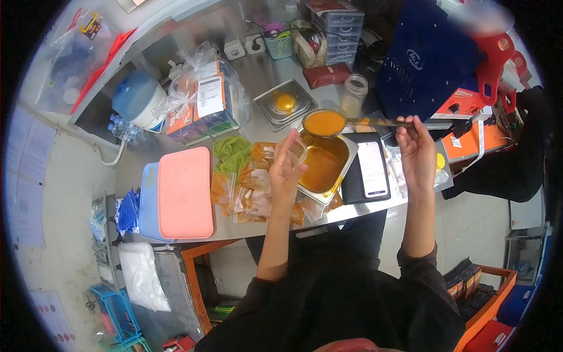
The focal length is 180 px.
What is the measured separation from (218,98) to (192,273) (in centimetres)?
62.5

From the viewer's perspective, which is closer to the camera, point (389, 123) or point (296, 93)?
point (389, 123)

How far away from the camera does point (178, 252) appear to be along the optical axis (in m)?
0.532

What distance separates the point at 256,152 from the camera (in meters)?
0.536

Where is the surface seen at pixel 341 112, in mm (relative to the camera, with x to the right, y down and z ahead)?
(172, -197, 472)

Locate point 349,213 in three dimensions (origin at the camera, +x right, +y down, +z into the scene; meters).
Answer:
(0.267, 0.130, 0.664)

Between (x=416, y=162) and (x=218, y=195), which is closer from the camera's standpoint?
(x=416, y=162)

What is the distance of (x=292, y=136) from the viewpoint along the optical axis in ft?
1.072

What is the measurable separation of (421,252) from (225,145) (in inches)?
24.20

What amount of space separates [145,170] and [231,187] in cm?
45.1

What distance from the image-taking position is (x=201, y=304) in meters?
0.539

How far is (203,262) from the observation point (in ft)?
3.845

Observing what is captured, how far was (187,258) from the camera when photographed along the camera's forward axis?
0.565 metres

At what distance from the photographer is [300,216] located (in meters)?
0.492

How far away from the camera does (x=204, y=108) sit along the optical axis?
18.18 inches

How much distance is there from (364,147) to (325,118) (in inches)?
12.02

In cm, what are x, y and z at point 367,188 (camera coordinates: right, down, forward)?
(23.7, 2.1, 45.6)

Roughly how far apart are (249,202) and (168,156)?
363mm

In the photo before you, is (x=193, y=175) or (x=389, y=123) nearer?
(x=389, y=123)

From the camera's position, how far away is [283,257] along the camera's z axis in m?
0.390

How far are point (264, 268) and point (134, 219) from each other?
1.948ft
